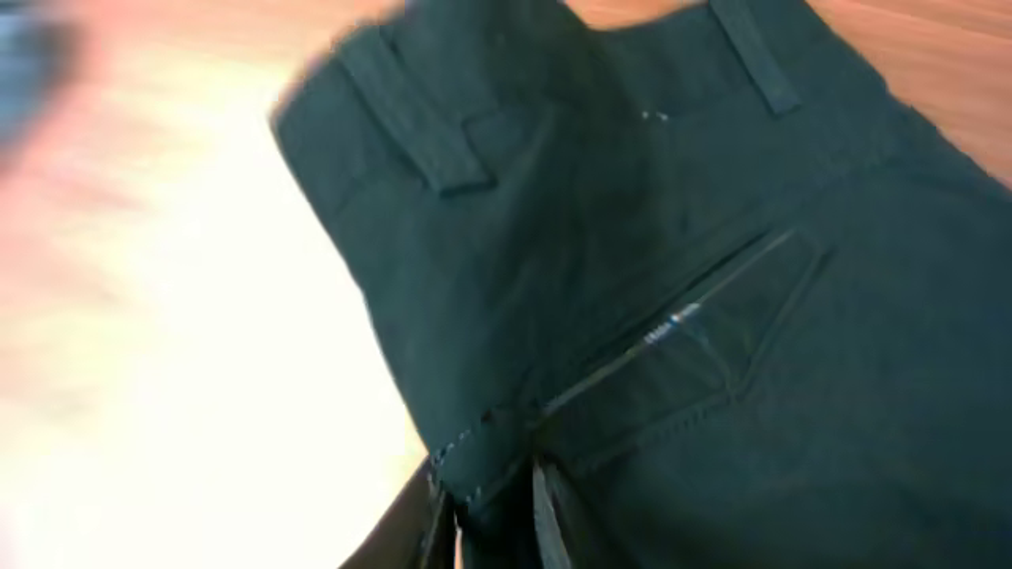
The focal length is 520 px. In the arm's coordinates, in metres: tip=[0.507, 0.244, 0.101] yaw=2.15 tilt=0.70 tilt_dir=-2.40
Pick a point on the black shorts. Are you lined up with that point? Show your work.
Black shorts: at (713, 285)
Where the gripper would land if lowered vertically: (540, 445)
Offset right in the image ≈ 0.069 m
Offset up in the image ≈ 0.060 m
Image right, in the arm's axes = (cos(yaw), sin(yaw)) = (cos(2.15), sin(2.15)) = (-0.547, 0.837)
Image up, in the arm's axes = (-sin(yaw), cos(yaw)) = (-0.837, -0.547)
Move = offset right × image right + offset up × image up = 0.069 × (-0.547, 0.837) + 0.060 × (-0.837, -0.547) = (-0.088, 0.025) m
Goal = tip + move = (0.507, 0.244) + (-0.088, 0.025) = (0.419, 0.269) m
Length of the move = √((-0.088)² + 0.025²) = 0.091 m
Lined up (within 0.02 m)? 0.091 ≥ 0.02, so no
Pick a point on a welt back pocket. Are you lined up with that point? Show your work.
Welt back pocket: at (694, 323)
Where the gripper would land if lowered vertically: (540, 445)
Offset right in the image ≈ 0.061 m
Offset up in the image ≈ 0.045 m
Image right, in the arm's axes = (cos(yaw), sin(yaw)) = (cos(2.15), sin(2.15)) = (-0.547, 0.837)
Image up, in the arm's axes = (-sin(yaw), cos(yaw)) = (-0.837, -0.547)
Move = offset right × image right + offset up × image up = 0.061 × (-0.547, 0.837) + 0.045 × (-0.837, -0.547) = (-0.071, 0.026) m
Goal = tip + move = (0.507, 0.244) + (-0.071, 0.026) = (0.436, 0.270) m
Length of the move = √((-0.071)² + 0.026²) = 0.076 m
Lined up (within 0.02 m)? 0.076 ≥ 0.02, so no
